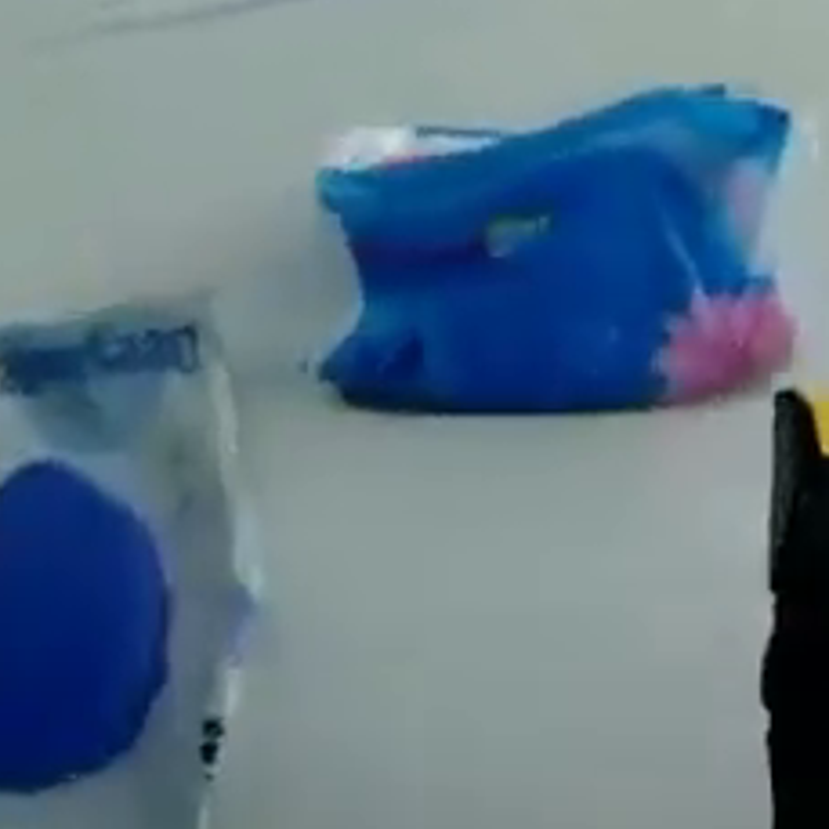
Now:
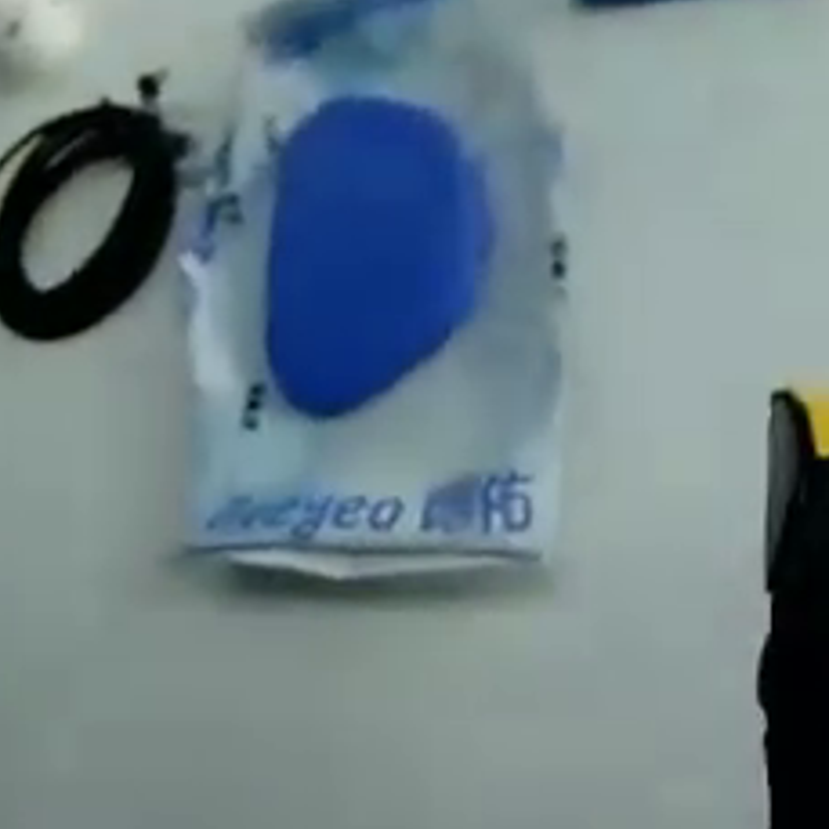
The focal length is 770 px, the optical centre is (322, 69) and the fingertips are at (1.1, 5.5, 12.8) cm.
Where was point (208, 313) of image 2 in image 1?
out of view
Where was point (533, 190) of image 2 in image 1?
[210, 650]
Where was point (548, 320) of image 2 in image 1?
[190, 797]
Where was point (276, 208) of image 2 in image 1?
out of view
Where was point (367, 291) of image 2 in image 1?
[42, 683]
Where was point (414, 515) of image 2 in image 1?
out of view
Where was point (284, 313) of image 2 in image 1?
out of view
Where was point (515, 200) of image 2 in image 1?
[191, 652]
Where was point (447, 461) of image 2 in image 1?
out of view
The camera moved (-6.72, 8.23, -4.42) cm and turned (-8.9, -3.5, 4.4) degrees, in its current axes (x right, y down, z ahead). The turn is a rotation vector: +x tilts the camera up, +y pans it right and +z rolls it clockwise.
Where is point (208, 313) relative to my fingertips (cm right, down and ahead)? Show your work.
Match in image 1: out of view, so can't triangulate
Estimated depth ≈ 24.1 cm
Right of the camera ≈ -3.7 cm
Down from the camera ≈ 8.0 cm
Offset = (right, down, depth) - fingertips = (-3.7, 8.0, 24.1) - (1.1, 5.5, 12.8) = (-4.8, 2.5, 11.3) cm
Would the fingertips close on that exact spot? no
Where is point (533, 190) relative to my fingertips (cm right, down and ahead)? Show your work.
Match in image 1: (210, 650)
Lens distortion: too large to triangulate
Estimated depth ≈ 20.7 cm
Right of the camera ≈ 5.9 cm
Down from the camera ≈ 3.3 cm
Offset = (right, down, depth) - fingertips = (5.9, 3.3, 20.7) - (1.1, 5.5, 12.8) = (4.8, -2.2, 7.9) cm
Would the fingertips close on that exact spot? no
